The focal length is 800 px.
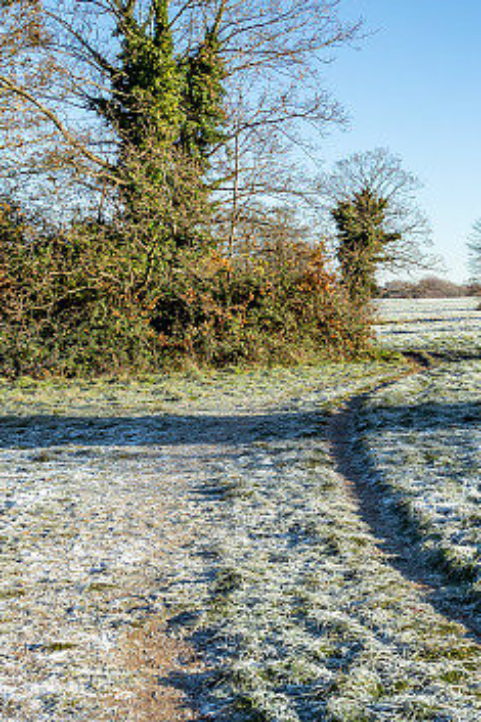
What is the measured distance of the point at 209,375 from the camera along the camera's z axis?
70.6 feet

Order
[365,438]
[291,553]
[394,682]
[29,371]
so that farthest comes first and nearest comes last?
[29,371]
[365,438]
[291,553]
[394,682]

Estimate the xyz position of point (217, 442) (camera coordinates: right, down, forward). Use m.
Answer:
(-0.34, 1.33, 12.91)

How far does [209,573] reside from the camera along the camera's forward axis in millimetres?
6951

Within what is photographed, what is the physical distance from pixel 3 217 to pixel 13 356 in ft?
11.7

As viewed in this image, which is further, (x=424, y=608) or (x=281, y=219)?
(x=281, y=219)

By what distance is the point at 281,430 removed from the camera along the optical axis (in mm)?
13780

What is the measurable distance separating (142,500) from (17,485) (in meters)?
1.76

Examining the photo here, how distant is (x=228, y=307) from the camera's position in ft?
73.6

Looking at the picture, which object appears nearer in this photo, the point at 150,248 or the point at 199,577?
the point at 199,577

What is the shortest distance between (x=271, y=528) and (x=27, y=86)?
1667 cm

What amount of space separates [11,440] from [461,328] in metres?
26.2

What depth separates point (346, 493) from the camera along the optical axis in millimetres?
9641

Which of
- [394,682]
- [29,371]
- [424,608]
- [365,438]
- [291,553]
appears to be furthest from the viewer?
[29,371]

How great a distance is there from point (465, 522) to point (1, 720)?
4.73 metres

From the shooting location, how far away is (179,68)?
2305 centimetres

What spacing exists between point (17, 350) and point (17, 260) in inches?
88.6

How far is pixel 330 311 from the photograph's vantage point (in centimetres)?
2397

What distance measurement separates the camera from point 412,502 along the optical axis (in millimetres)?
8595

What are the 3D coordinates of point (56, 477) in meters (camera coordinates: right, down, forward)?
(-2.39, 1.55, 10.74)

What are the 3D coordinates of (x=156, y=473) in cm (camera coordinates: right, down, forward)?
(-112, 154, 1100)

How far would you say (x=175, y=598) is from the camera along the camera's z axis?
6403 millimetres

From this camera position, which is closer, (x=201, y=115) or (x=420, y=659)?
(x=420, y=659)
